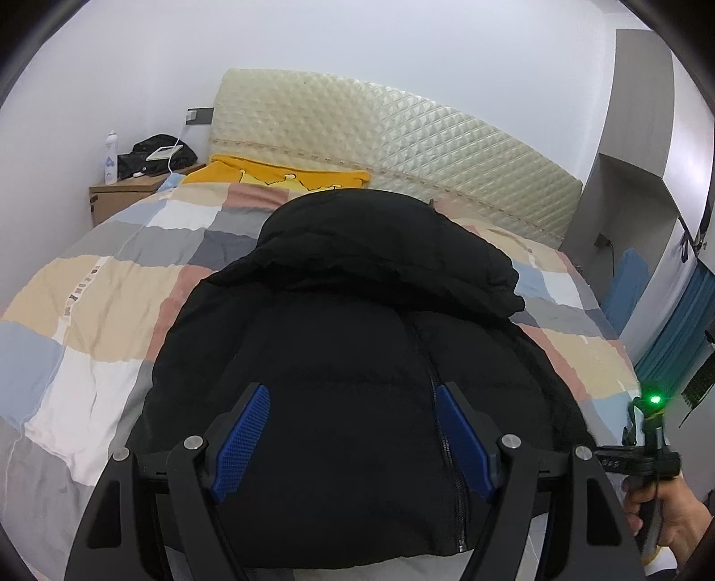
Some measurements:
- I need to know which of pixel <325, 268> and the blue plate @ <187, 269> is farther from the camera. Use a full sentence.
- I don't see any blue plate in this image.
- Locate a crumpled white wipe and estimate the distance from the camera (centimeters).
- I don't see a crumpled white wipe.
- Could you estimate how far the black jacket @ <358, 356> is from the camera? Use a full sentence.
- The range from the camera to the black jacket @ <358, 356> is 28.8 centimeters.
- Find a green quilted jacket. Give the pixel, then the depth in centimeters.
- I don't see any green quilted jacket in this image.
